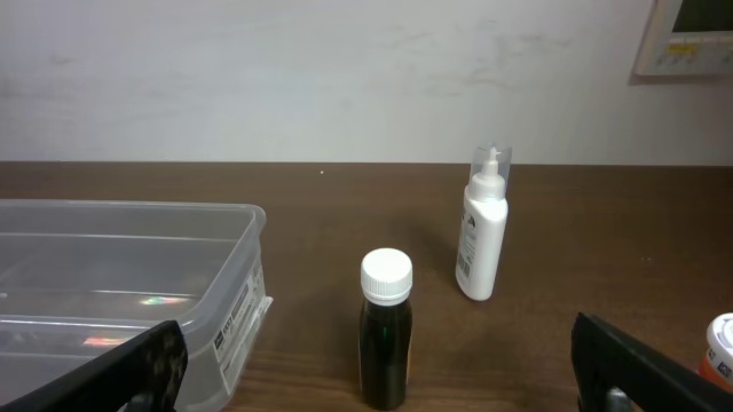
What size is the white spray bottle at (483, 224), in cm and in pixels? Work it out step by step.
Real size ≈ 13.8 cm
Endpoints: (475, 299), (492, 146)
Apparent size = √((492 - 475)² + (299 - 146)²) = 154 px
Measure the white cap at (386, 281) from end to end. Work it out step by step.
Real size ≈ 3.4 cm
Endpoints: (386, 248), (386, 306)
Apparent size = 306 - 248 = 58 px
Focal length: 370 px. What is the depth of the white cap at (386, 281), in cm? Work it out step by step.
Depth = focal length · real size / apparent size = 370 · 3.4 / 58 = 21.7 cm
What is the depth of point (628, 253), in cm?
39.6
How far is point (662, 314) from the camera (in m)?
0.321
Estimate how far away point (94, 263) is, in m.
0.346
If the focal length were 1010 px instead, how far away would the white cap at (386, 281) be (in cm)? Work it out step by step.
Depth = focal length · real size / apparent size = 1010 · 3.4 / 58 = 59.2 cm
